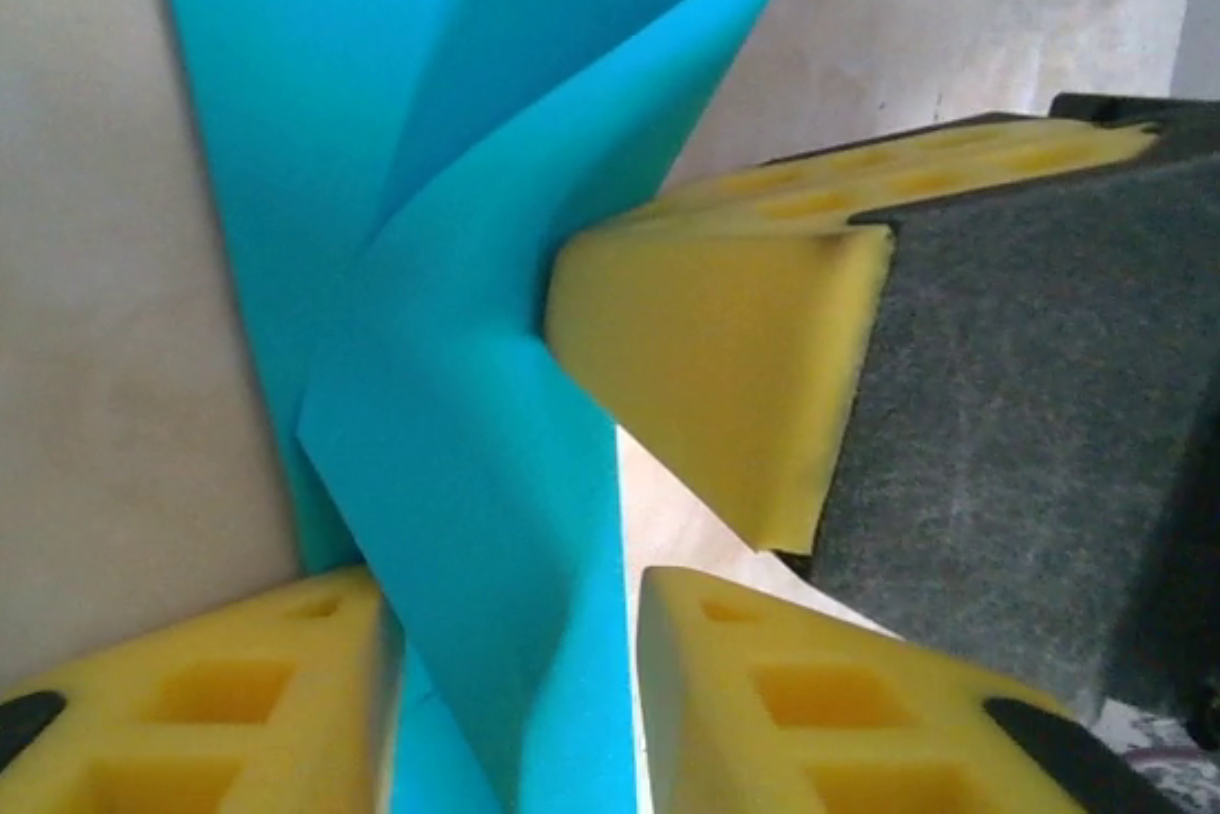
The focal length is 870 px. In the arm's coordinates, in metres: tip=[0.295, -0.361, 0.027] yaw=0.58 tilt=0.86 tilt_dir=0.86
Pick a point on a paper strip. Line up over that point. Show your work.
Paper strip: pixel (509, 682)
Going straight down, the gripper lands at: (488, 591)
Error right in the picture ≈ 0.001 m
Error up in the picture ≈ -0.011 m
Picture right, in the arm's axes = (cos(yaw), sin(yaw)) = (cos(0.58), sin(0.58)) = (0.836, 0.548)
Picture up, in the arm's axes = (-sin(yaw), cos(yaw)) = (-0.548, 0.836)
Move = error right × picture right + error up × picture up = 0.001 × (0.836, 0.548) + (-0.011) × (-0.548, 0.836) = (0.007, -0.009) m
Goal = tip + move = (0.295, -0.361) + (0.007, -0.009) = (0.302, -0.370) m
Distance to move = √(0.007² + (-0.009)²) = 0.011 m
Lined up to begin with (within 0.02 m)? 0.011 < 0.02, so yes
